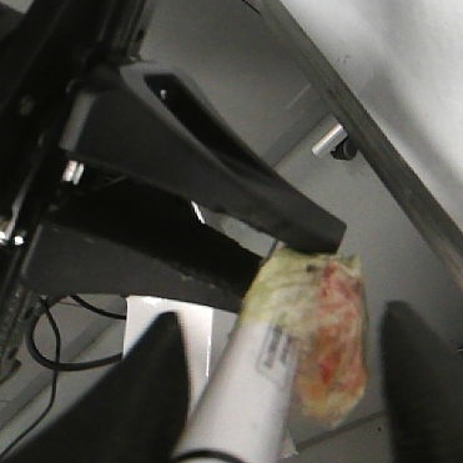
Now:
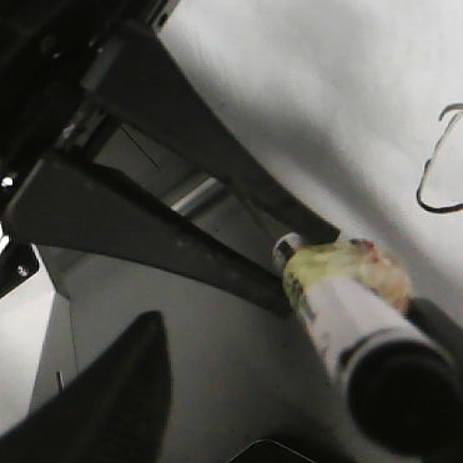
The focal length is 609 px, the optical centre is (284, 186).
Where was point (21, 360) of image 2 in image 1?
[194, 314]
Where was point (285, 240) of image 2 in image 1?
moved
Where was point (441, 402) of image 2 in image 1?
on the gripper
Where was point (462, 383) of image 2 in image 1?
on the gripper
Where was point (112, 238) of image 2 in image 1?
moved
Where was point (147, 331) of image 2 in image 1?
on the gripper
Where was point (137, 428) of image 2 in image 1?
on the gripper
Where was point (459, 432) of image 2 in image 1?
on the gripper
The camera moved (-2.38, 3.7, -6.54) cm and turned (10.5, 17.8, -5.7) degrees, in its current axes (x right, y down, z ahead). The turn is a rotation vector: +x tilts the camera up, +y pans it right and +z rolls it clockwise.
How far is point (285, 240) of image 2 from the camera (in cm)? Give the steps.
Same point in image 1: it moved, so can't triangulate
Depth by eye ≈ 17.3 cm
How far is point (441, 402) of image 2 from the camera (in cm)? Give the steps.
Same point in image 1: it moves with the camera, so can't triangulate
Depth by eye ≈ 8.0 cm
